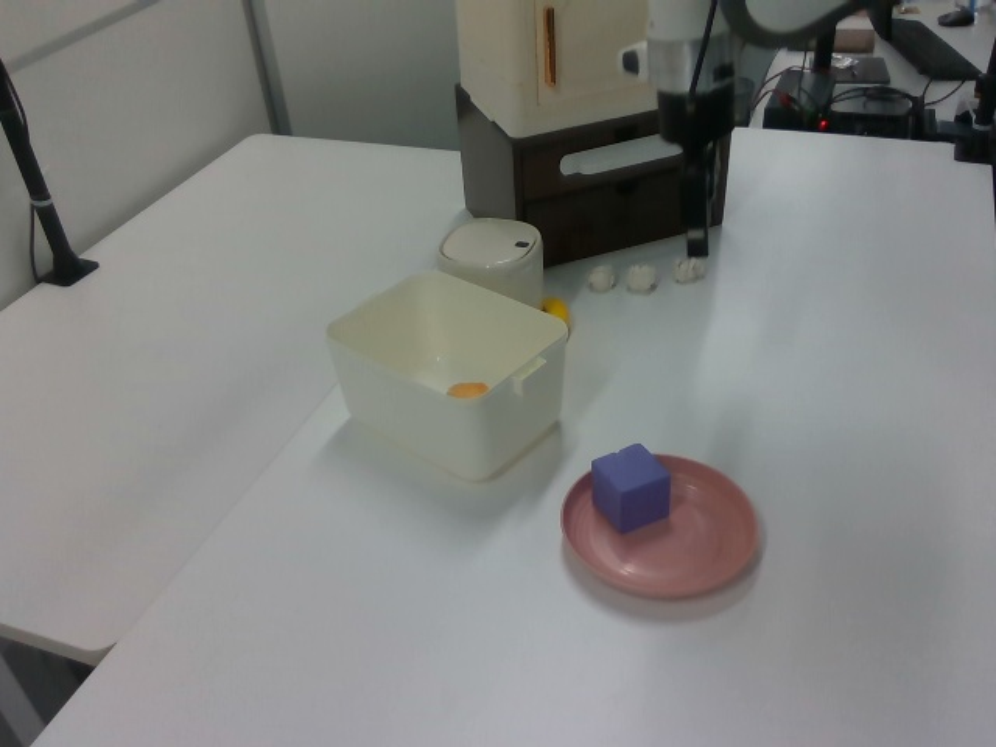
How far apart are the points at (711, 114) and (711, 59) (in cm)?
5.4
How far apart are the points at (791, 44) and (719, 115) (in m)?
0.139
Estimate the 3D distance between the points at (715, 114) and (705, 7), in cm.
10.2
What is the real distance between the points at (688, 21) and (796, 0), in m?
0.134
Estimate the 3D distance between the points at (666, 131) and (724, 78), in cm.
7.7
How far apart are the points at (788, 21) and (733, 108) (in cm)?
17.5
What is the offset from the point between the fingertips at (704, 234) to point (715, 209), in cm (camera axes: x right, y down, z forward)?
1.8, -3.1, 2.7
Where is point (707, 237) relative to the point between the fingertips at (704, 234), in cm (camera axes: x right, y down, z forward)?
-0.8, 1.1, -5.3
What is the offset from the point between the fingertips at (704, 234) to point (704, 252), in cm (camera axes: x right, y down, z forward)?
-1.0, 2.6, -4.8
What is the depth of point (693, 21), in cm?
86.1
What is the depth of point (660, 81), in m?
0.907
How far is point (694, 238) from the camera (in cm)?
96.6
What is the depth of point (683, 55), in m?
0.877
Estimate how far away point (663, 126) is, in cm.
94.3
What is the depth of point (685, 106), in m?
0.912
